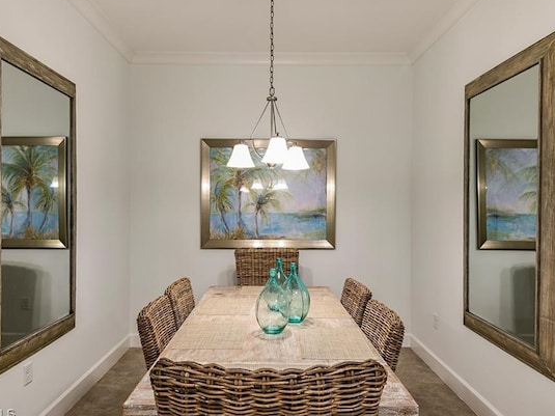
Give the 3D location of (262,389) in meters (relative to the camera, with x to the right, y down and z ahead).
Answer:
(-0.04, 0.46, 1.15)

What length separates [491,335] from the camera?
8.64 feet

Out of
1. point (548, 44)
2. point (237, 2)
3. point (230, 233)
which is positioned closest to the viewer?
point (548, 44)

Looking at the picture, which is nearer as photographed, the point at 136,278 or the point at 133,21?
the point at 133,21

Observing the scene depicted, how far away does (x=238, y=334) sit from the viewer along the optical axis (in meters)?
2.08

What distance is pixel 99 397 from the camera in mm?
3055

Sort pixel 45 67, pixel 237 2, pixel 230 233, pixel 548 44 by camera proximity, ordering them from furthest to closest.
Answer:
pixel 230 233 > pixel 237 2 > pixel 45 67 > pixel 548 44

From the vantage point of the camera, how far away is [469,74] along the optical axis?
2985 mm

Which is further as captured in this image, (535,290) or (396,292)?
(396,292)

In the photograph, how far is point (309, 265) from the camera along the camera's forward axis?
418 cm

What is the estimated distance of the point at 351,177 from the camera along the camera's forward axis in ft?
13.7

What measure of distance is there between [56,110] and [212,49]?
1712mm

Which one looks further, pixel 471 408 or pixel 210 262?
pixel 210 262

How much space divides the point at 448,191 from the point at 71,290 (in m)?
2.71

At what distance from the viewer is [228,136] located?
4.15 metres

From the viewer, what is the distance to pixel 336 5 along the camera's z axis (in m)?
3.08

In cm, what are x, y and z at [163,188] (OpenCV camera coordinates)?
(-106, -18, 416)

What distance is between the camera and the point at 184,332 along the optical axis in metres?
2.10

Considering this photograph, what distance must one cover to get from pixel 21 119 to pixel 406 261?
3315 millimetres

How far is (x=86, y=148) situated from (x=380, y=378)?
2.69 meters

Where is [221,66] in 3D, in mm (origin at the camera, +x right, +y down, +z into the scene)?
(-519, -1305, 4138)

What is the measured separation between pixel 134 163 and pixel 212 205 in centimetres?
82

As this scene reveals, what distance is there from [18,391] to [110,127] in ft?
6.89
